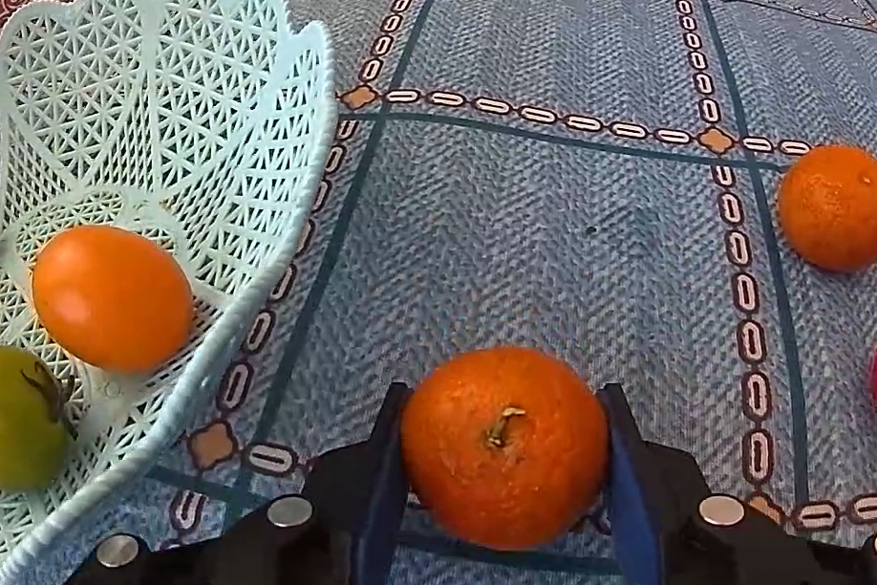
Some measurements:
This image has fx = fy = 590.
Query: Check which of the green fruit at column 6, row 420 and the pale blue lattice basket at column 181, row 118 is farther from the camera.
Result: the pale blue lattice basket
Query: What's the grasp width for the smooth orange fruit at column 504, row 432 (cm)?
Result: 3.6 cm
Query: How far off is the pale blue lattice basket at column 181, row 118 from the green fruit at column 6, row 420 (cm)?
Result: 11.6 cm
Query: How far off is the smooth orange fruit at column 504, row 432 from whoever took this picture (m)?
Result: 0.094 m
